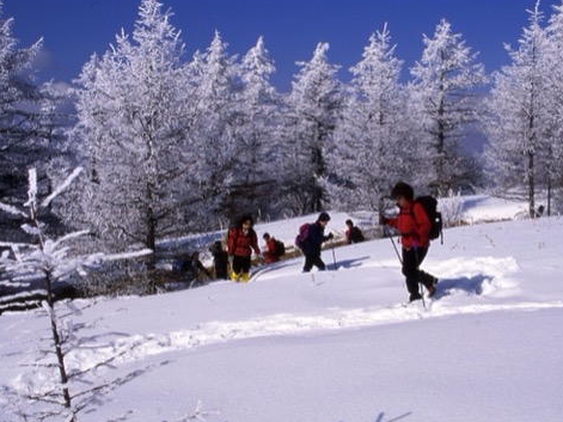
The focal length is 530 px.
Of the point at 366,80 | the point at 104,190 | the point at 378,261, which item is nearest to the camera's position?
the point at 378,261

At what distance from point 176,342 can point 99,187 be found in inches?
378

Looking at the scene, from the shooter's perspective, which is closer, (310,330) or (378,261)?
(310,330)

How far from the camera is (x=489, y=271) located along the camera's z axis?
316 inches

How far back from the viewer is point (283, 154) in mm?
40231

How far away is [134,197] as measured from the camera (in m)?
14.4

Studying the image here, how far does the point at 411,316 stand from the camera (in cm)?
624

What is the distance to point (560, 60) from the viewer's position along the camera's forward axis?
2360 centimetres

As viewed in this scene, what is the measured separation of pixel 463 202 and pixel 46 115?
2337 cm

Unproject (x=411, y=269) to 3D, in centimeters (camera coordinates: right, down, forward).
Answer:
(168, 76, 669)

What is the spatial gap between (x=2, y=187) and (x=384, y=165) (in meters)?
16.1

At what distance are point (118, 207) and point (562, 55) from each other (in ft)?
68.2

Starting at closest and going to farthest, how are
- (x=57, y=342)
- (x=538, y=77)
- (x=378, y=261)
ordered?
(x=57, y=342)
(x=378, y=261)
(x=538, y=77)

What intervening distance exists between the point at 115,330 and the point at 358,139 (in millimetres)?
21457

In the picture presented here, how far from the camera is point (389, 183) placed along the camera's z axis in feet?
84.5

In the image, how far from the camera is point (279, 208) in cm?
4009

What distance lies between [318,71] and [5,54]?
80.7 feet

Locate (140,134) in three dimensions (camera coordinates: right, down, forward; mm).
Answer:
(-3581, -1975, 14323)

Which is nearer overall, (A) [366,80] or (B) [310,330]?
(B) [310,330]

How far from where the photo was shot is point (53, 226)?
1717cm

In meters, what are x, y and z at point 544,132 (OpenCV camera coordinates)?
(13.02, -3.92, 24.90)

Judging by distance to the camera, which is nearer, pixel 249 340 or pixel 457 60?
pixel 249 340

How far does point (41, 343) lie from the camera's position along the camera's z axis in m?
2.31
